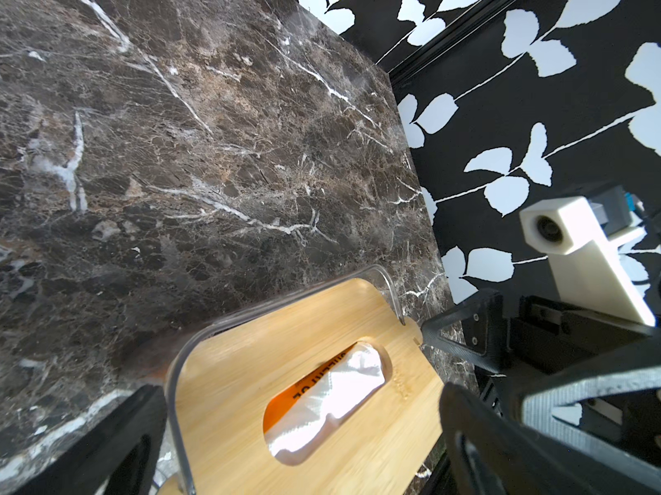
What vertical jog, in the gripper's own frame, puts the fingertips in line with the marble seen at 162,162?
Up by 1.5 inches
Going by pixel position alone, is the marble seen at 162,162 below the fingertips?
No
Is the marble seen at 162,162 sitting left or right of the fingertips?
Left
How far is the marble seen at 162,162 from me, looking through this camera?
9.2 inches
